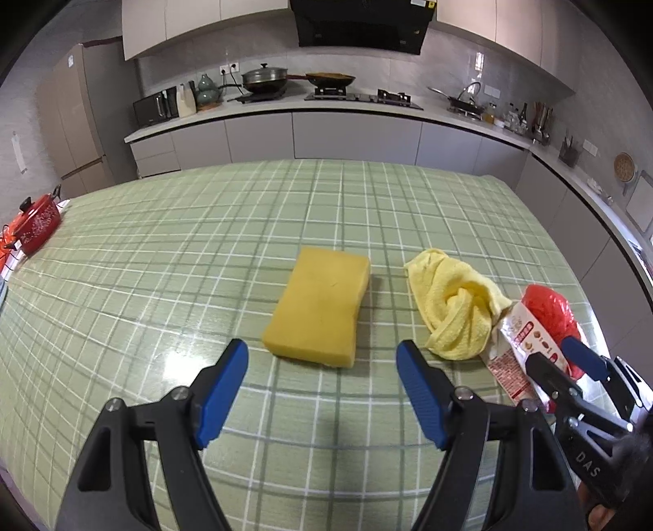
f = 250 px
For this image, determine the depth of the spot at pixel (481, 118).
Its depth is about 132.8cm.
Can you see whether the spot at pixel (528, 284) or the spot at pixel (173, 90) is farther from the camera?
The spot at pixel (173, 90) is further.
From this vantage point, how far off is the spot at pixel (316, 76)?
119.2cm from the camera.
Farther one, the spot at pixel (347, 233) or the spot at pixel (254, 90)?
The spot at pixel (254, 90), it's more distant.
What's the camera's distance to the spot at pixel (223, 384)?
Approximately 8.2cm.
